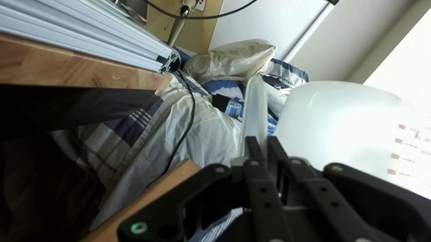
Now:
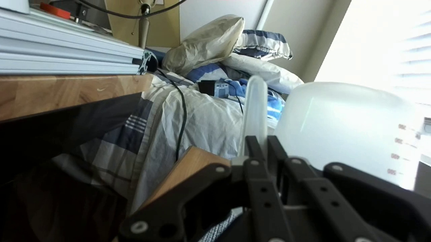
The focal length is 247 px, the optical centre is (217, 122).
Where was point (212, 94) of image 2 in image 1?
[223, 110]
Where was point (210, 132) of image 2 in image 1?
[210, 148]
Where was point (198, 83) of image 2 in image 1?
[212, 95]
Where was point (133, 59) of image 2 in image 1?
[158, 56]
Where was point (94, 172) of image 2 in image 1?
[83, 151]
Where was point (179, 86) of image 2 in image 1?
[193, 93]
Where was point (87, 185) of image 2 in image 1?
[71, 161]
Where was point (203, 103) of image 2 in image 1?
[212, 117]
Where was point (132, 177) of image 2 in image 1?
[118, 168]
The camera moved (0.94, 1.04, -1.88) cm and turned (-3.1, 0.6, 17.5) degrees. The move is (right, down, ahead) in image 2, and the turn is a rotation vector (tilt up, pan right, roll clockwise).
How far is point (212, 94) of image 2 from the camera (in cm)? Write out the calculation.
Match in image 1: (223, 110)
Lens distortion: small
With the camera's turn undone = (223, 110) rotated by (3.1, -0.6, -17.5) degrees = (215, 96)
Shift in x = 215 - 212 = 3 px, too small to triangulate
Depth by eye ~ 89.1 cm
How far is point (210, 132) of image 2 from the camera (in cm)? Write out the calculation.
Match in image 1: (210, 148)
Lens distortion: small
With the camera's turn undone = (210, 148) rotated by (3.1, -0.6, -17.5) degrees = (214, 136)
Shift in x = 214 - 210 = 4 px, too small to triangulate
Depth by eye ~ 69.2 cm
